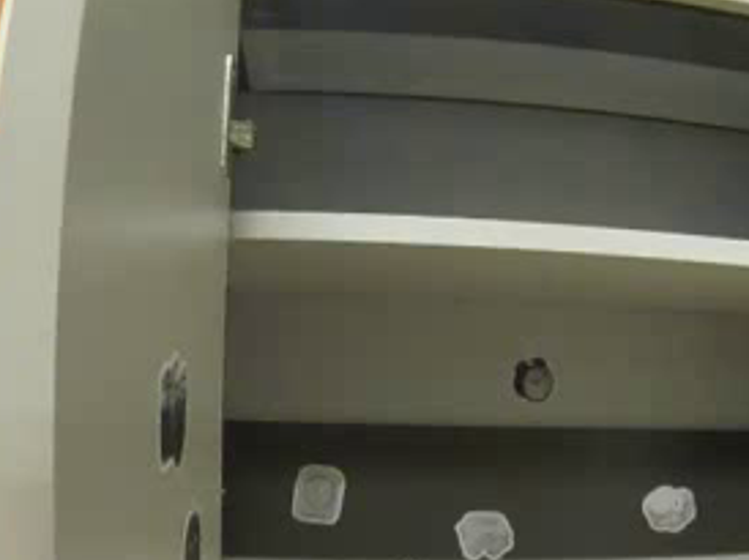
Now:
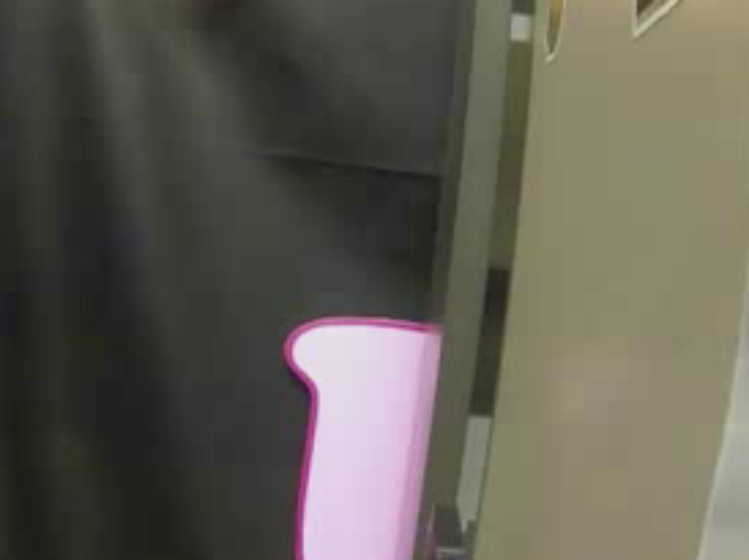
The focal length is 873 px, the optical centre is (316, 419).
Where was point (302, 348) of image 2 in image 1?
hidden
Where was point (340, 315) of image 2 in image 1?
hidden
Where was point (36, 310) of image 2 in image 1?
out of view
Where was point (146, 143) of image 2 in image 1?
out of view
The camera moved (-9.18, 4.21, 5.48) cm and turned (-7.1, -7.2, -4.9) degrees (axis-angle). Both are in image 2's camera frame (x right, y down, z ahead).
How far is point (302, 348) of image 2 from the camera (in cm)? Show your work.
Match in image 1: hidden, so can't triangulate
Estimated depth ≈ 72.2 cm
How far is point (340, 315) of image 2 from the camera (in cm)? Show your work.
Match in image 1: hidden, so can't triangulate
Estimated depth ≈ 71.4 cm
